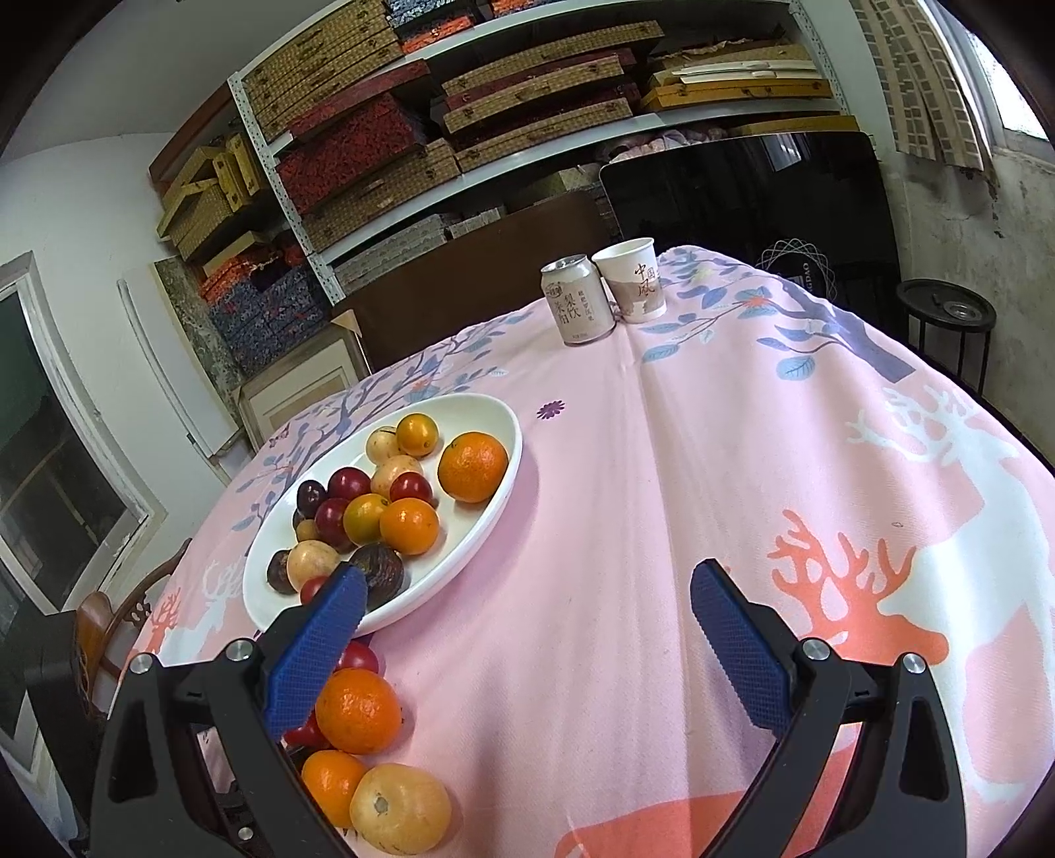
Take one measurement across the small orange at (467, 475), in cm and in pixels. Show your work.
Real size ≈ 4.6 cm
Edge pixels: (456, 499), (487, 434)
Size in pixels = √((487 − 456)² + (499 − 434)²) = 72 px
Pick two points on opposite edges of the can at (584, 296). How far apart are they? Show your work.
Real size ≈ 6.2 cm
Edge pixels: (550, 309), (604, 289)
Size in pixels = √((604 − 550)² + (309 − 289)²) = 58 px
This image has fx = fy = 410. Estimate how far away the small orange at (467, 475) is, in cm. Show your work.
Distance from the camera = focal length × real size ÷ size in pixels = 410 × 4.6 ÷ 72 = 26.2 cm
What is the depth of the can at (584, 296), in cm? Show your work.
Distance from the camera = focal length × real size ÷ size in pixels = 410 × 6.2 ÷ 58 = 43.8 cm
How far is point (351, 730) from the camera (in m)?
0.13
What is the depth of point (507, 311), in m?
1.15
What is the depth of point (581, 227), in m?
1.02
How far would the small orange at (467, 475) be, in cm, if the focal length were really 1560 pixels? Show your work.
Distance from the camera = focal length × real size ÷ size in pixels = 1560 × 4.6 ÷ 72 = 99.7 cm
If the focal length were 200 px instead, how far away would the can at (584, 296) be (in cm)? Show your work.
Distance from the camera = focal length × real size ÷ size in pixels = 200 × 6.2 ÷ 58 = 21.4 cm
